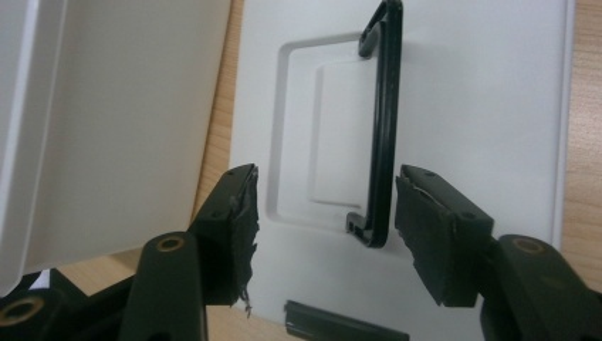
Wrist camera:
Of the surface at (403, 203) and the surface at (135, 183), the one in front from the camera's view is the surface at (403, 203).
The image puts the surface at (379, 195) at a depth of 12.2 centimetres.
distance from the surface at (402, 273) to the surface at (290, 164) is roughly 8.8 centimetres
